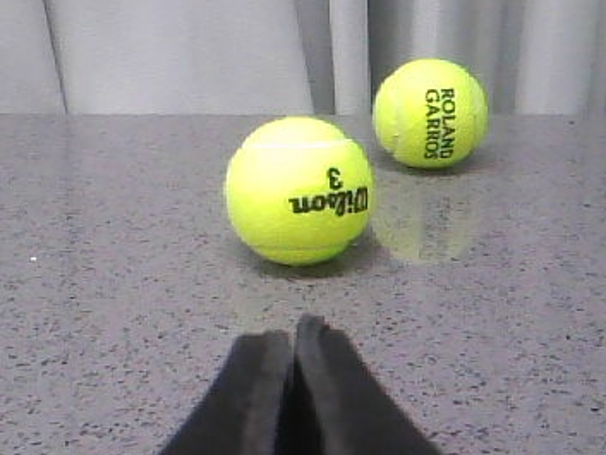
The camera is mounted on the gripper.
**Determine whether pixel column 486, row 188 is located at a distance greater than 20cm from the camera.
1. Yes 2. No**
1

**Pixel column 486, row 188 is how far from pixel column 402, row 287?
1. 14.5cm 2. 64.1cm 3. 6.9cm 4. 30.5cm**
1

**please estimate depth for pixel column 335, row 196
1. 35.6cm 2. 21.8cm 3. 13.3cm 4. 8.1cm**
1

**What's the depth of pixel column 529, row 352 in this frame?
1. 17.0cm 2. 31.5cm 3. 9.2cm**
2

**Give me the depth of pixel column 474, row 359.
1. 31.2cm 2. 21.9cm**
1

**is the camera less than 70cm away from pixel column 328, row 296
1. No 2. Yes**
2

